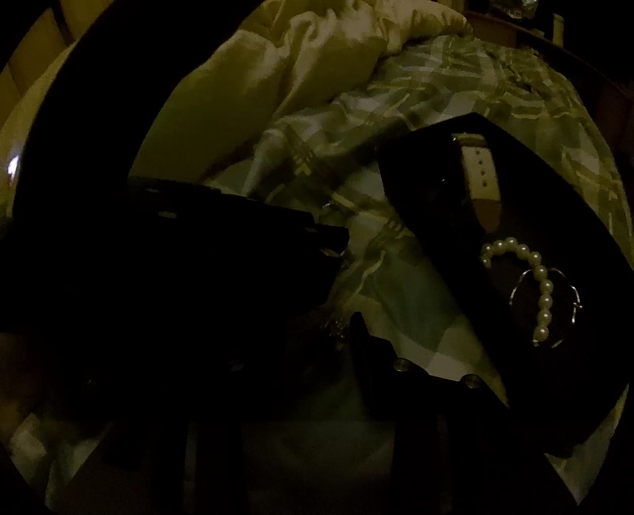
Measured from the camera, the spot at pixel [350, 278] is 5.7 inches away.
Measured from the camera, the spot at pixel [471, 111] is 6.1 inches away.
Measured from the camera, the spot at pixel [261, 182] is 6.1 inches away.
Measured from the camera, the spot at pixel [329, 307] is 5.4 inches away.
